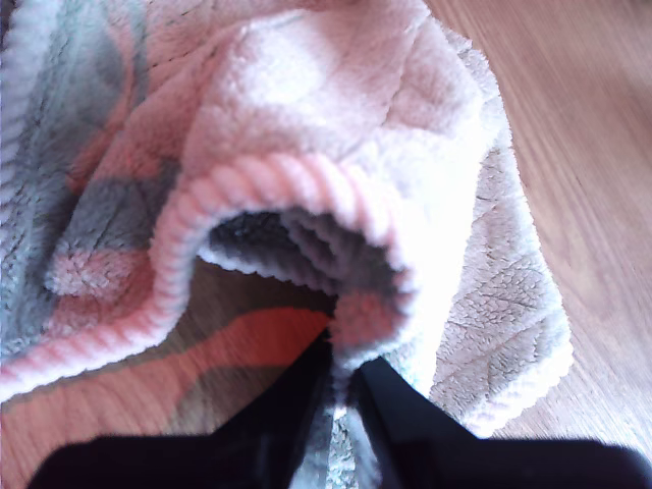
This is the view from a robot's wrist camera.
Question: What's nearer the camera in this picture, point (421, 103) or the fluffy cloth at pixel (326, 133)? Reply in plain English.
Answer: The nearer to the camera, of point (421, 103) and the fluffy cloth at pixel (326, 133), is the fluffy cloth at pixel (326, 133).

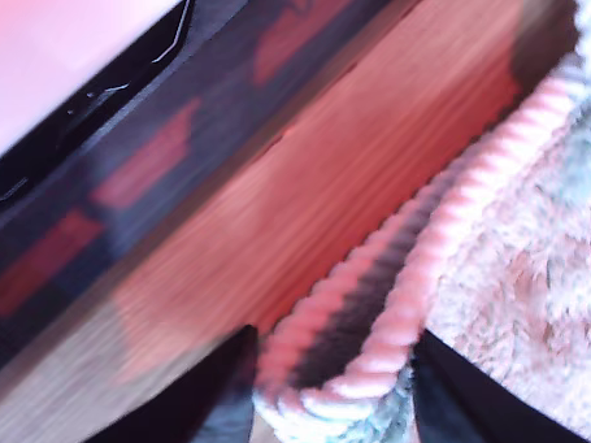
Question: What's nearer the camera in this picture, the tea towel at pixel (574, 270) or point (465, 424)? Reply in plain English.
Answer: The nearer to the camera, of the tea towel at pixel (574, 270) and point (465, 424), is point (465, 424).

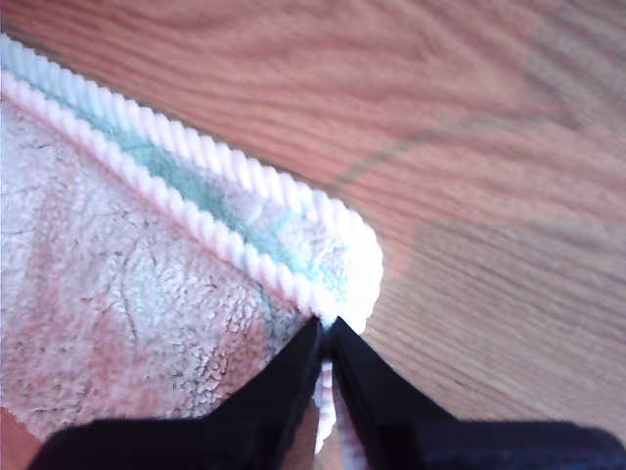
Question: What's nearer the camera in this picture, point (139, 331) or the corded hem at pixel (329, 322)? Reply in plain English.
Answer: The nearer to the camera, of point (139, 331) and the corded hem at pixel (329, 322), is the corded hem at pixel (329, 322).

